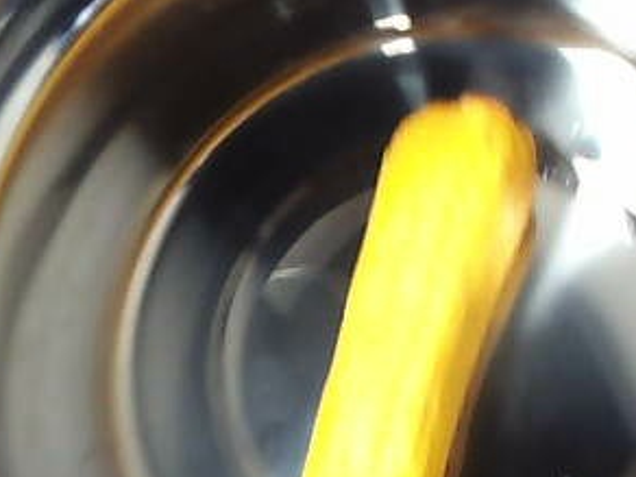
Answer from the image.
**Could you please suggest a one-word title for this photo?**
Yellow

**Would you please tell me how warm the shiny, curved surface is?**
I'm sorry, but I can't tell its temperature from the photo.

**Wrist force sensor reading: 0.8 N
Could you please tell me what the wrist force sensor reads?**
The wrist force sensor reads 0.8 N.

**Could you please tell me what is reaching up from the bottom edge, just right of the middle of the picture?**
It is a long, yellow-orange object with a rounded end that looks like an ear of corn.

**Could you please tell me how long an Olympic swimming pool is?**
An Olympic swimming pool is 50 metres long.

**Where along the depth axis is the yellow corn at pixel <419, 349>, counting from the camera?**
23.8 centimetres

